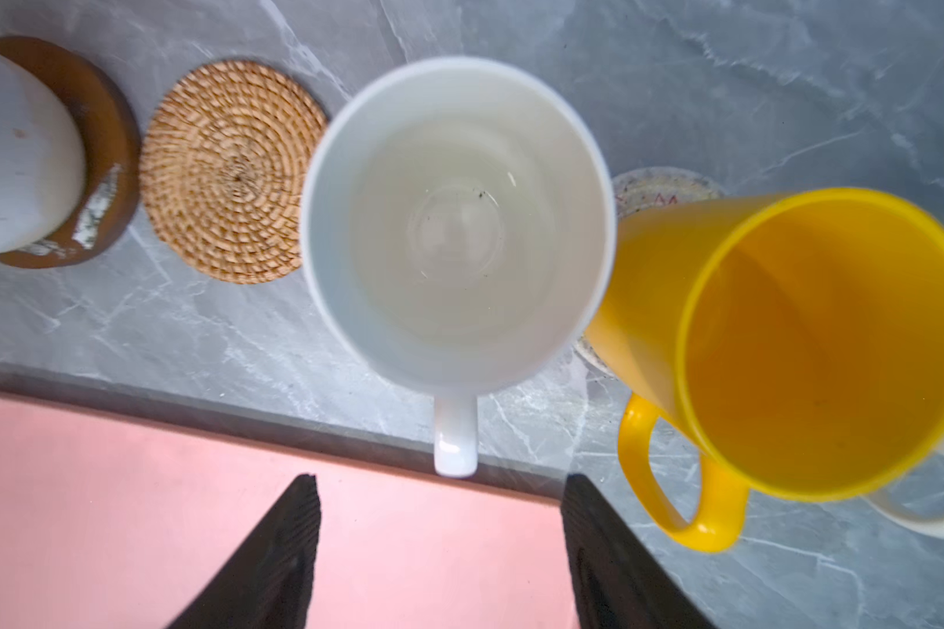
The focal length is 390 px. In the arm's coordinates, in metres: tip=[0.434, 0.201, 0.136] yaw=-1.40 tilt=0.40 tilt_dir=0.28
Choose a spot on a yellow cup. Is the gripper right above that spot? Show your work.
Yellow cup: at (806, 345)
Where the gripper would land: (446, 442)
Offset right in the picture ≈ 0.134 m
Offset up in the picture ≈ 0.020 m
Picture right, in the arm's axes = (cos(yaw), sin(yaw)) = (cos(-1.40), sin(-1.40)) = (0.170, -0.985)
Picture up, in the arm's axes = (-sin(yaw), cos(yaw)) = (0.985, 0.170)
Move = offset right * picture right + offset up * picture up = 0.134 * (0.170, -0.985) + 0.020 * (0.985, 0.170) = (0.042, -0.129) m
Target = tip + move = (0.434, 0.201) + (0.042, -0.129) = (0.476, 0.072) m
Length of the move = sqrt(0.042^2 + (-0.129)^2) = 0.136 m
Lined up (within 0.02 m)? 0.136 >= 0.02, so no
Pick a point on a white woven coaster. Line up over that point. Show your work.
White woven coaster: at (656, 188)
Where the gripper would land: (446, 442)
Offset right in the picture ≈ 0.104 m
Offset up in the picture ≈ 0.083 m
Picture right, in the arm's axes = (cos(yaw), sin(yaw)) = (cos(-1.40), sin(-1.40)) = (0.170, -0.985)
Picture up, in the arm's axes = (-sin(yaw), cos(yaw)) = (0.985, 0.170)
Move = offset right * picture right + offset up * picture up = 0.104 * (0.170, -0.985) + 0.083 * (0.985, 0.170) = (0.099, -0.088) m
Target = tip + move = (0.434, 0.201) + (0.099, -0.088) = (0.533, 0.113) m
Length of the move = sqrt(0.099^2 + (-0.088)^2) = 0.132 m
Already lined up (within 0.02 m)? 0.132 >= 0.02, so no
